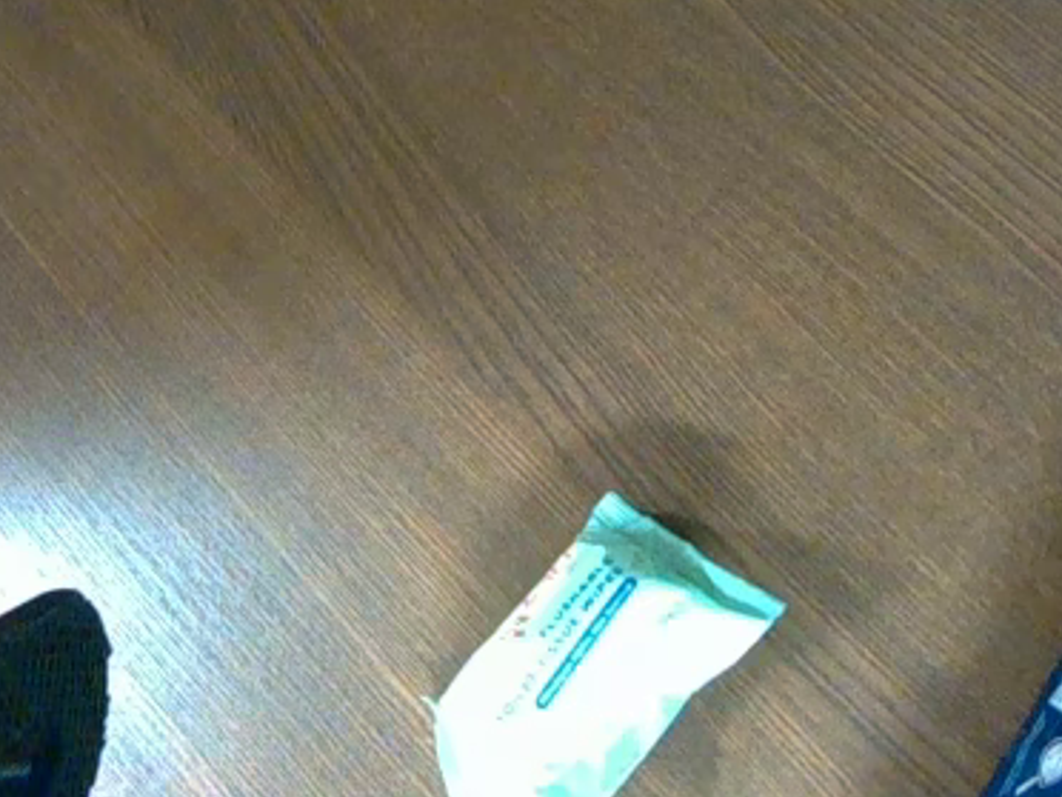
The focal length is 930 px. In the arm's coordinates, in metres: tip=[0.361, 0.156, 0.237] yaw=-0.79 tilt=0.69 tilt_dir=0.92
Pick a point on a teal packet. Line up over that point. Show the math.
Teal packet: pixel (638, 621)
Spot straight below the gripper: (692, 566)
Gap right in the image ≈ -0.017 m
Gap up in the image ≈ -0.017 m
Image right, in the arm's axes = (cos(yaw), sin(yaw)) = (cos(-0.79), sin(-0.79)) = (0.704, -0.710)
Image up, in the arm's axes = (-sin(yaw), cos(yaw)) = (0.710, 0.704)
Move = gap right × image right + gap up × image up = -0.017 × (0.704, -0.710) + (-0.017) × (0.710, 0.704) = (-0.024, 0.000) m
New position = tip + move = (0.361, 0.156) + (-0.024, 0.000) = (0.337, 0.156) m
Distance to move = √((-0.024)² + 0.000²) = 0.024 m
Already lined up (within 0.02 m)? 0.024 ≥ 0.02, so no
